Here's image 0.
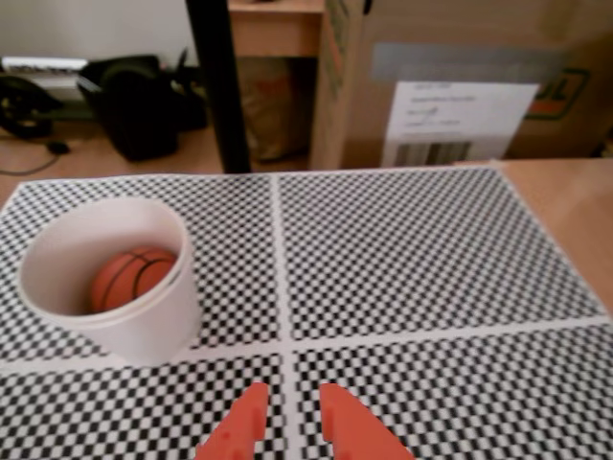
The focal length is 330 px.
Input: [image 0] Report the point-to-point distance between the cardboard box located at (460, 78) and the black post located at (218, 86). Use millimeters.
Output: 344
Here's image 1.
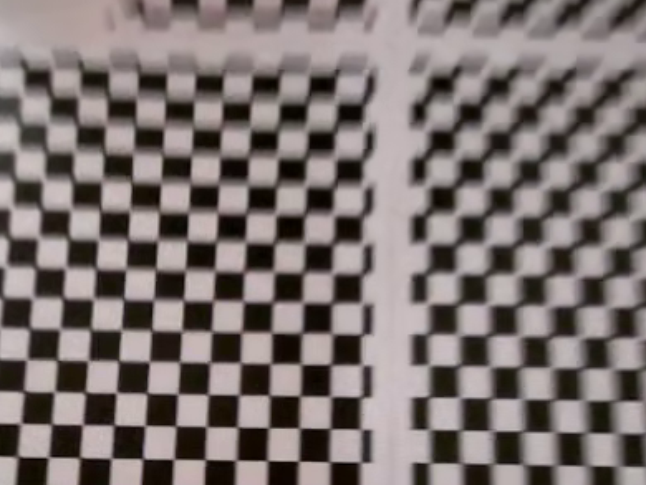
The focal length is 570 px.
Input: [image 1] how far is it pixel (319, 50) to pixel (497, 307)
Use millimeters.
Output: 81
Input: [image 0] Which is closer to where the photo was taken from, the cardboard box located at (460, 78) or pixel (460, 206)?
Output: pixel (460, 206)
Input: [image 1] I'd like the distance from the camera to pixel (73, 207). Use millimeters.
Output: 143
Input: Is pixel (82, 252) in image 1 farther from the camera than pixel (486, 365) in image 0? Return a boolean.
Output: False
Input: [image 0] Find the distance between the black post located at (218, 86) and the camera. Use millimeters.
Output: 316
